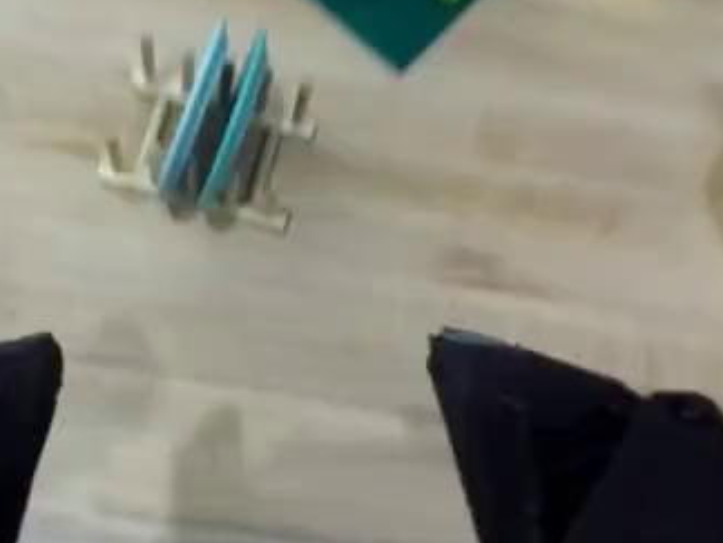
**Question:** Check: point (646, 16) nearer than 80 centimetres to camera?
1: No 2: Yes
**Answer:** 2

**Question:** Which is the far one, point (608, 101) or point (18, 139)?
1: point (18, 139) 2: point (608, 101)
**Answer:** 2

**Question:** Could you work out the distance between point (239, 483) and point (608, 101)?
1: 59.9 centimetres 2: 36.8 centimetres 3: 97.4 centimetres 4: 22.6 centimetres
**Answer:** 2

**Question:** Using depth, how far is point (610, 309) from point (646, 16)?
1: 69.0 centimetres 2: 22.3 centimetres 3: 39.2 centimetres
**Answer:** 2

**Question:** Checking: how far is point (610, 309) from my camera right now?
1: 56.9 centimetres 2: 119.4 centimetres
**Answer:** 1

